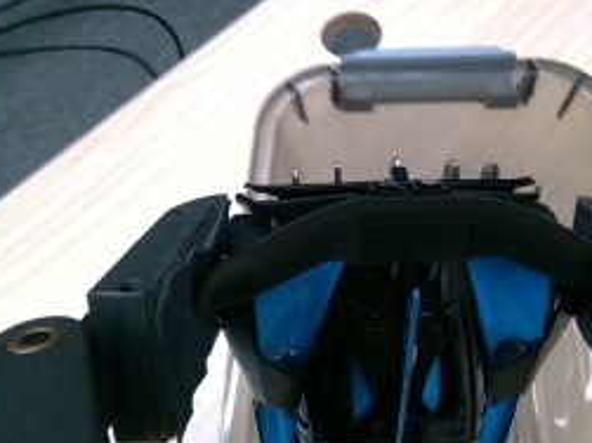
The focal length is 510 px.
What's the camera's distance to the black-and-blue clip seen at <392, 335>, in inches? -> 3.6 inches
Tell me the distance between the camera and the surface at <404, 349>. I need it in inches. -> 3.6 inches
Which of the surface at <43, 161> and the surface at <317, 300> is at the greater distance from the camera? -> the surface at <43, 161>
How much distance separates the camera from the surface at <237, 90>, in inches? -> 16.1 inches
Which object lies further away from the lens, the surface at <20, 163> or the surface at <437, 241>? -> the surface at <20, 163>
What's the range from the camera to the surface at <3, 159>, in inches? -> 47.5 inches
